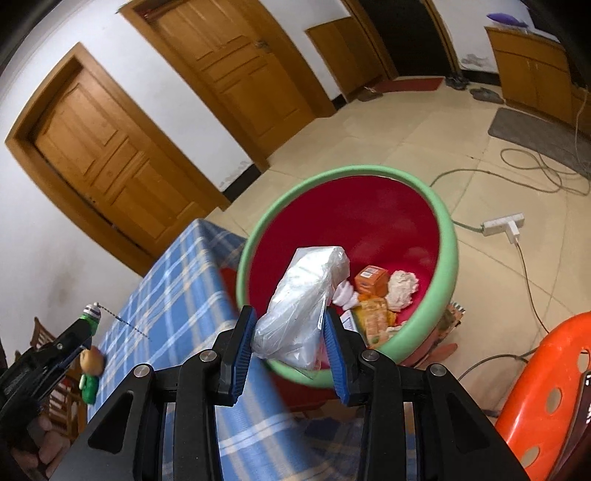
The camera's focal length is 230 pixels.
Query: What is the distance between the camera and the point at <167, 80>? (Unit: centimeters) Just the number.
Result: 109.8
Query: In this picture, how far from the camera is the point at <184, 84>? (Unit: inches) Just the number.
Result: 46.5
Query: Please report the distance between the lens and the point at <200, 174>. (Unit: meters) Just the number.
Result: 1.570
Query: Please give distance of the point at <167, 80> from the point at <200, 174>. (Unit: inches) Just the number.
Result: 31.9
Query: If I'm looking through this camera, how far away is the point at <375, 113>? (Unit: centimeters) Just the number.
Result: 149.4
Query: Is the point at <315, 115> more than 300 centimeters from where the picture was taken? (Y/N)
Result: N
